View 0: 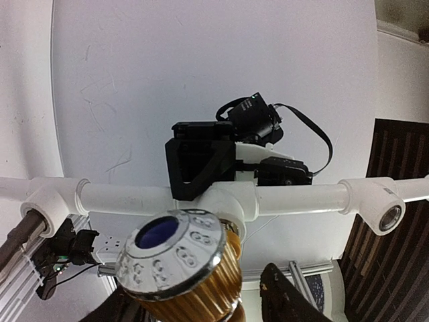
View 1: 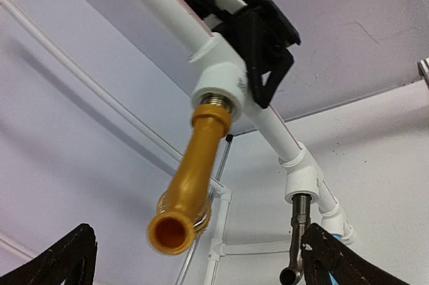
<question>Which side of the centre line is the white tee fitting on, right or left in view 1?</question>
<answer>right</answer>
